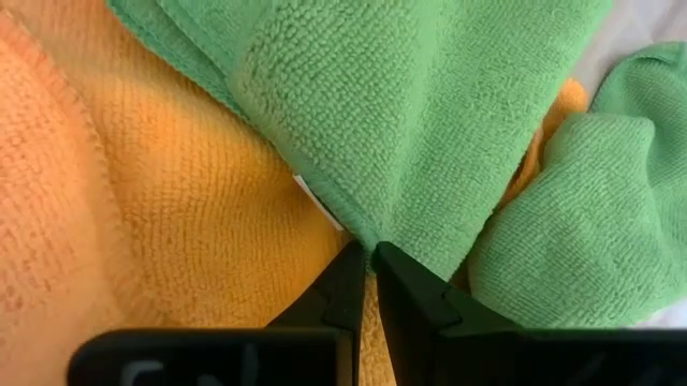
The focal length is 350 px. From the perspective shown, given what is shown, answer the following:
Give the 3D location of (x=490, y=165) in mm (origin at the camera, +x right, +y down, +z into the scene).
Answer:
(55, -11, 127)

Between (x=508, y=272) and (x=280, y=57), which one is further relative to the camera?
(x=508, y=272)

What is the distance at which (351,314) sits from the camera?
6.3 centimetres

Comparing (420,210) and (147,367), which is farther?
(420,210)

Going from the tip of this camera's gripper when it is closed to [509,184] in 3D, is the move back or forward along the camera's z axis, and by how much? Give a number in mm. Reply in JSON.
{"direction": "forward", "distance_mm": 28}

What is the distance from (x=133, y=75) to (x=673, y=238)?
0.737 feet

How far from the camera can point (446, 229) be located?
0.396 feet

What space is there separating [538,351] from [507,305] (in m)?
0.092

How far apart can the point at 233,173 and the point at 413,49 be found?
6.6 centimetres

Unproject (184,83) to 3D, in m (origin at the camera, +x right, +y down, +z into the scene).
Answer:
(-0.048, -0.035, 0.106)

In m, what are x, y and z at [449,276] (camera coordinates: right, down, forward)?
(0.039, 0.029, 0.124)

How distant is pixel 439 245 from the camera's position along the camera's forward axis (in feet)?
0.393

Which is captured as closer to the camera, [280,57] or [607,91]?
[280,57]

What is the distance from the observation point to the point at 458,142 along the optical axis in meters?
0.125

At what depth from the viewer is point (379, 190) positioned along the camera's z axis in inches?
4.13

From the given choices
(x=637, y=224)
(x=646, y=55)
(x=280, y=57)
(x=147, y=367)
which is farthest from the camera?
(x=646, y=55)

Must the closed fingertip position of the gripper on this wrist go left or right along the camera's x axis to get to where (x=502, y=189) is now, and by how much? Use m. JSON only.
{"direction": "right", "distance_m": 0.050}

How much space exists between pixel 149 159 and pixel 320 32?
0.188 feet

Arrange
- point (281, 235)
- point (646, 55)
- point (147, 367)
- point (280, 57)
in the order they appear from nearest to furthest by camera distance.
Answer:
point (147, 367) < point (280, 57) < point (281, 235) < point (646, 55)

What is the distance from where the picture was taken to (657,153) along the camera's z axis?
0.586 feet

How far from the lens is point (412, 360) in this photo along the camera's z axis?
7.5 centimetres

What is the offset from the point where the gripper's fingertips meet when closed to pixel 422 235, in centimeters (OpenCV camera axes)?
(1.7, -0.5, 0.9)

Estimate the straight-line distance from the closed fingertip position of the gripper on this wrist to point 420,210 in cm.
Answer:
2.3

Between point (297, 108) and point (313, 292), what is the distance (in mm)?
51

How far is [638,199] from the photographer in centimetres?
14.3

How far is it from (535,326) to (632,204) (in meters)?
0.074

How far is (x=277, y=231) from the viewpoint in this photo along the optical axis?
0.114m
